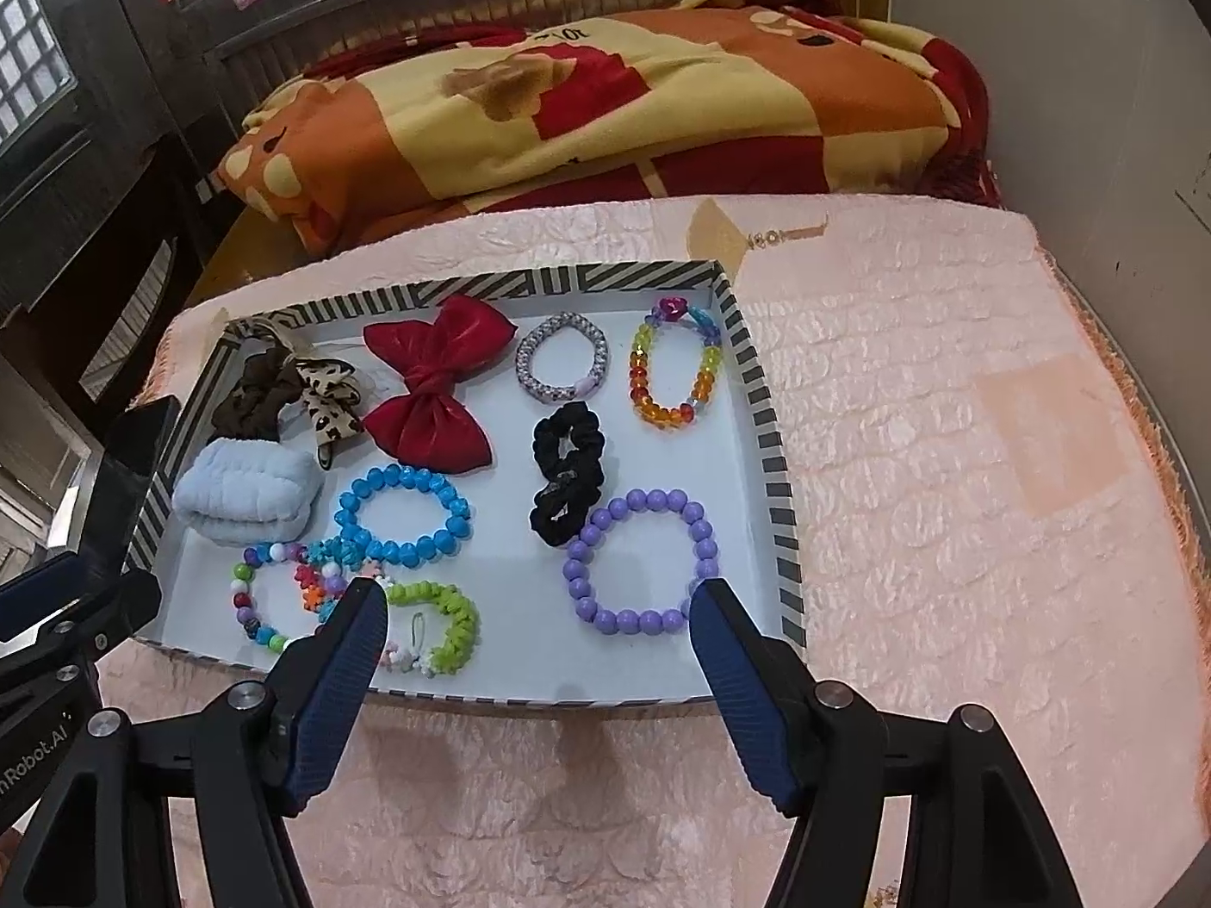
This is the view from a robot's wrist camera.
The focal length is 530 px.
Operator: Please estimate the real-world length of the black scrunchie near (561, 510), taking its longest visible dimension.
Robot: 7 centimeters, roughly.
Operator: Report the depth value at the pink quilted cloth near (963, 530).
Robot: It's about 20 centimeters away.
